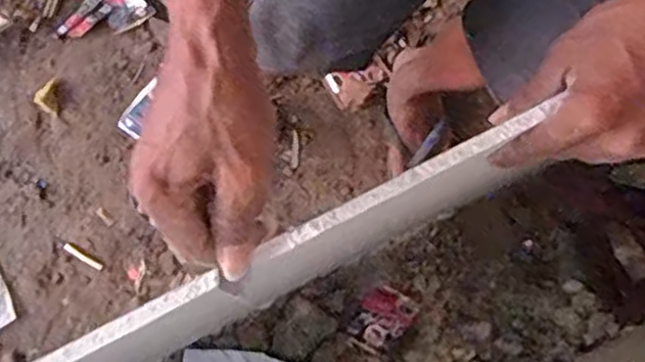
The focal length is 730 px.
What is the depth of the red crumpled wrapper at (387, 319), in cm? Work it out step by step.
Edge pixels: (398, 290), (363, 349)
Physical size ≈ 10.8 cm
Size in pixels = √((398 − 363)² + (349 − 290)²) = 69 px
Distance = focal length × physical size / size in pixels = 730 × 10.8 / 69 = 114.3 cm
